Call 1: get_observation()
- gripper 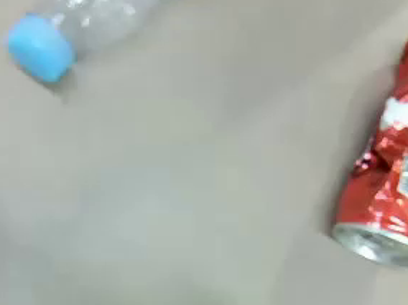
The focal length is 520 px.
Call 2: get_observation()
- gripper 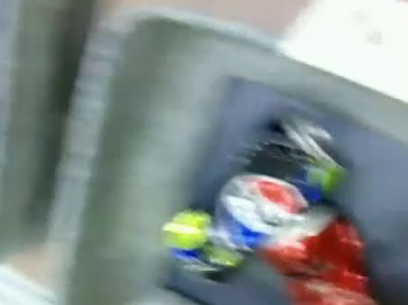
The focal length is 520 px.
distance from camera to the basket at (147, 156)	34 cm
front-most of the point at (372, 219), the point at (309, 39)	The point at (309, 39)
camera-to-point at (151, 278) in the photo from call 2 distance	36 cm
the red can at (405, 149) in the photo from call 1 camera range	25 cm
